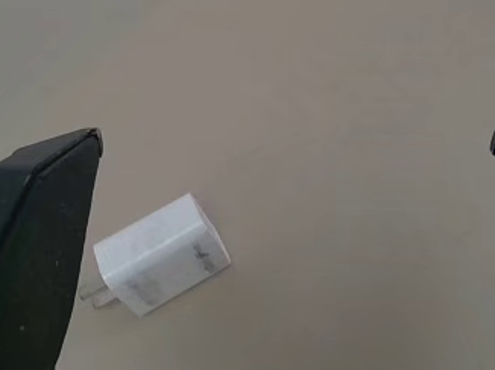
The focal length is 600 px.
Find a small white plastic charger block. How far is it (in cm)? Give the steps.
Location: (172, 247)
Opposite edges: (106, 287), (213, 226)
Apparent span = √((213 - 106)² + (287 - 226)²) = 123 px
Physical span ≈ 4.6 cm
Distance = focal length × physical span / apparent span = 600 × 4.6 / 123 = 22.4 cm
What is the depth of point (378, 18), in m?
0.322
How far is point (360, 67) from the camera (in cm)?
30.3
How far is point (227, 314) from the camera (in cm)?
24.1
